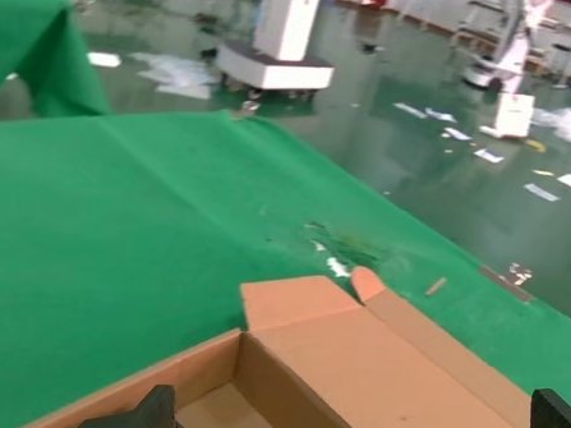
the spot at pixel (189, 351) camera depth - 357 millimetres
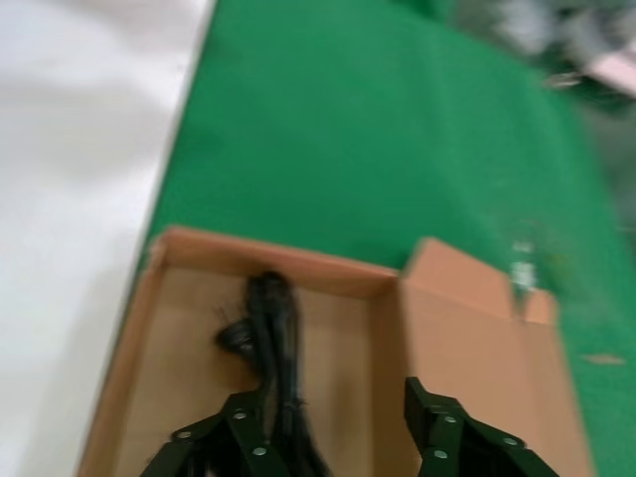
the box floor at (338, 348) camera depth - 315 millimetres
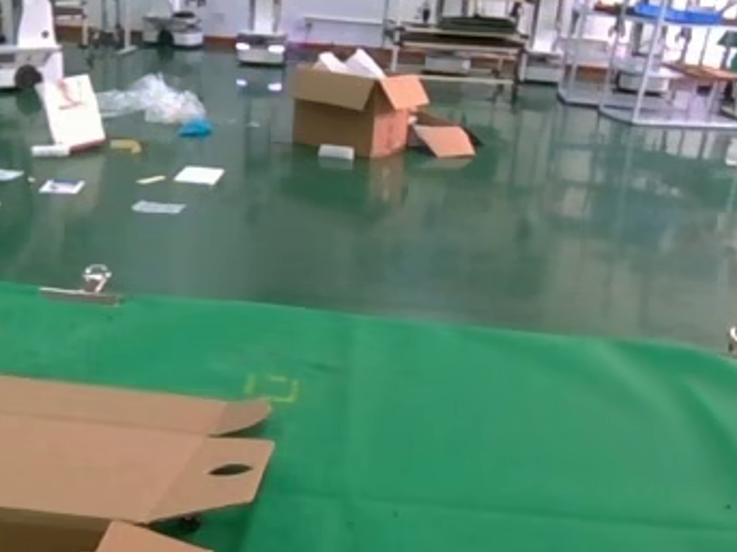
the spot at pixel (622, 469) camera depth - 569 millimetres
